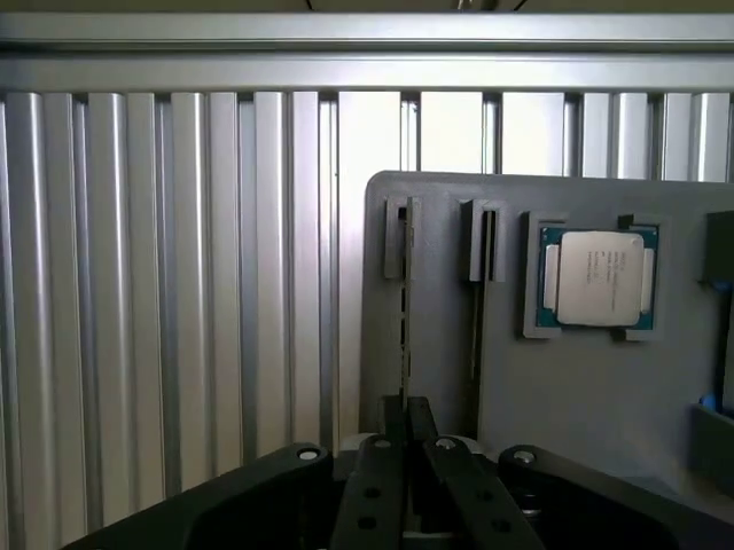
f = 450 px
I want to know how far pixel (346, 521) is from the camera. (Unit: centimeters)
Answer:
About 7.6 cm.
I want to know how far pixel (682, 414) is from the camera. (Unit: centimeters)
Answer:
About 21.7 cm.
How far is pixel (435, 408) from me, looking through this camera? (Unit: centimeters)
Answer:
About 21.6 cm.
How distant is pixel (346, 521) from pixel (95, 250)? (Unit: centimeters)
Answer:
About 20.3 cm.
